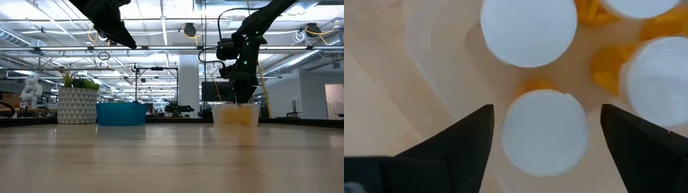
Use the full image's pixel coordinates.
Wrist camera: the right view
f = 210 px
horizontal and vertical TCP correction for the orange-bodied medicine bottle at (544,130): Left 0.1cm and down 0.7cm.
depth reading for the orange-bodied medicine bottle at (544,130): 10.6cm.
